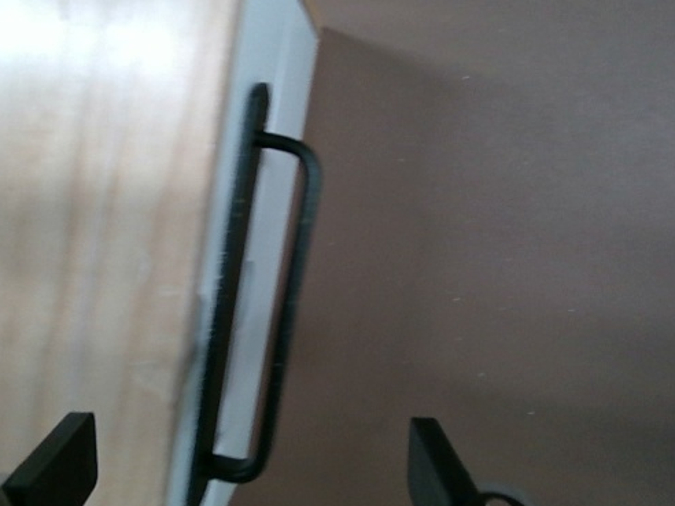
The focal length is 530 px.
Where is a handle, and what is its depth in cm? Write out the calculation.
Pixel: (207, 464)
Edge pixels: (230, 482), (284, 137)
Apparent size = sqrt((284 - 230)^2 + (482 - 137)^2) = 349 px
Real size ≈ 15.3 cm
Depth = focal length * real size / apparent size = 530 * 15.3 / 349 = 23.2 cm
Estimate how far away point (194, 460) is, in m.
0.220
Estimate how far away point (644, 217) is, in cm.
35.2
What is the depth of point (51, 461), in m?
0.122
